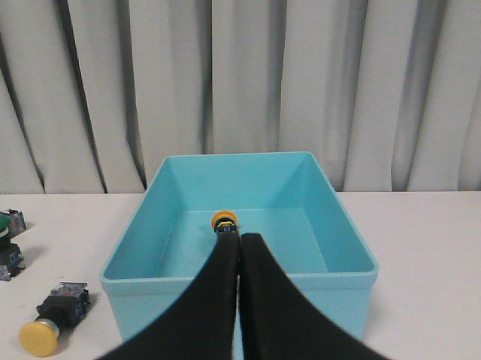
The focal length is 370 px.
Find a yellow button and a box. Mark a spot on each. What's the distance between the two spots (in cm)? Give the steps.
Yellow button: pixel (37, 337), depth: about 35.9 cm
Box: pixel (282, 198), depth: about 61.9 cm
Difference in the image plane: about 29.1 cm
Depth difference = 61.9 - 35.9 = 26.0 cm
Straight-line distance = sqrt(difference in the image plane^2 + depth difference^2) = sqrt(29.1^2 + 26.0^2) = 39.0 cm
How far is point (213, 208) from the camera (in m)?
0.623
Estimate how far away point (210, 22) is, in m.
0.575
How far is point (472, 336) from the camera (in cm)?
38.0
